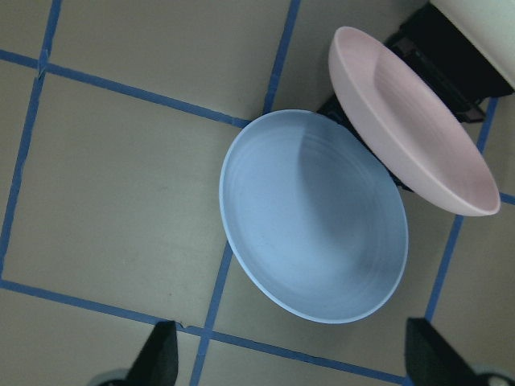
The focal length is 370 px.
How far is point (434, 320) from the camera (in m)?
0.435
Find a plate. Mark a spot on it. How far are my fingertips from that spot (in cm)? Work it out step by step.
Where the fingertips would meet: at (288, 328), depth ~ 16.0 cm
Plate: at (314, 216), depth ~ 38.0 cm
Ahead = object depth - fingertip depth = 38.0 - 16.0 = 22.0 cm
Right of the fingertips ~ 4.3 cm
Down from the fingertips ~ -3.5 cm
Distance = sqrt(ahead**2 + right**2 + down**2) = sqrt(22.0**2 + 4.3**2 + (-3.5)**2) = 22.7 cm
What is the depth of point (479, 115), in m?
0.363
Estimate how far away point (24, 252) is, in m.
0.402
